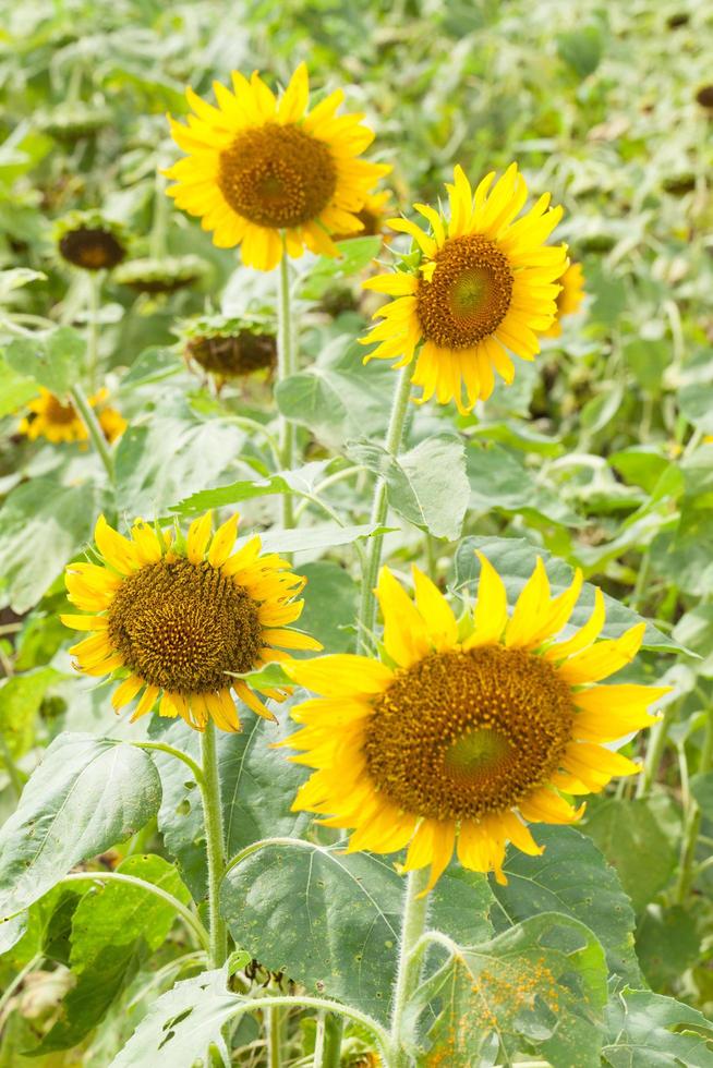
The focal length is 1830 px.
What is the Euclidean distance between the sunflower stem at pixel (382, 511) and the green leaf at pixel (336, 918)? ~28.4 cm
